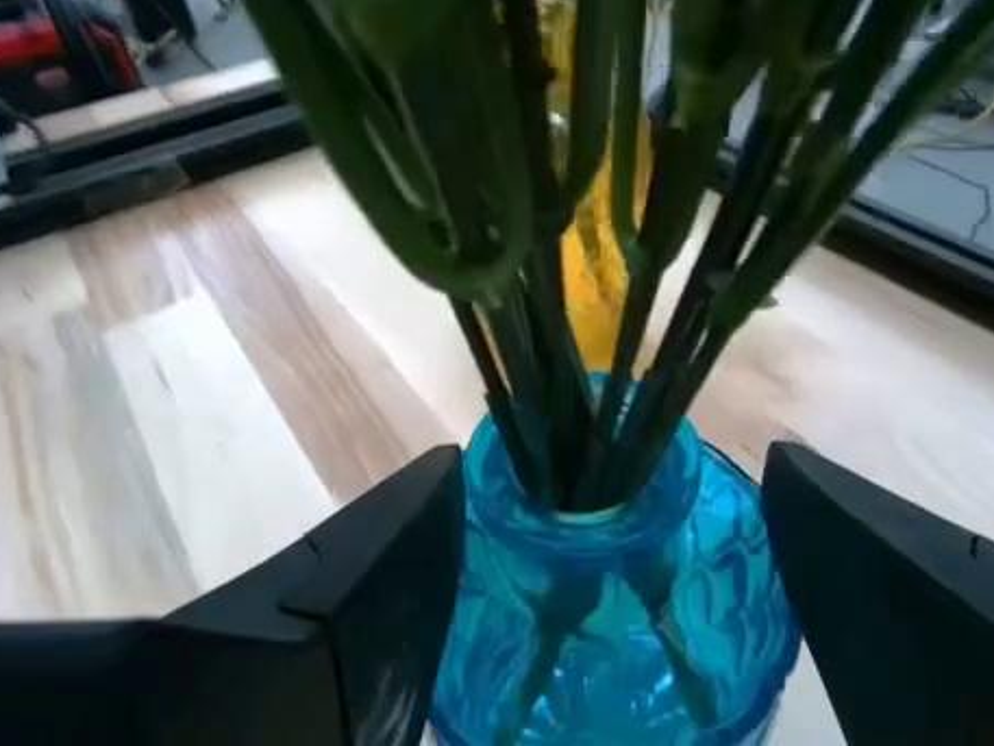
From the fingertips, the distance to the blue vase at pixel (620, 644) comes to 2.4 cm.
